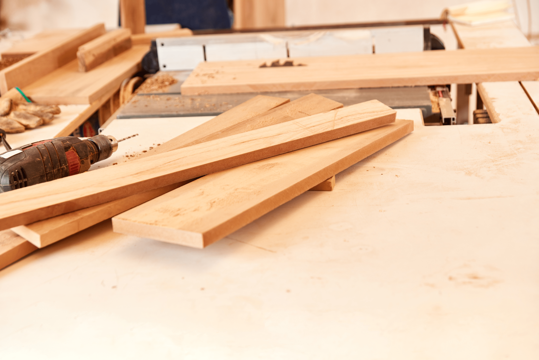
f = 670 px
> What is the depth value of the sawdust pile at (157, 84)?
165 cm
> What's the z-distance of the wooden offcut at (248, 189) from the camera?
101 cm
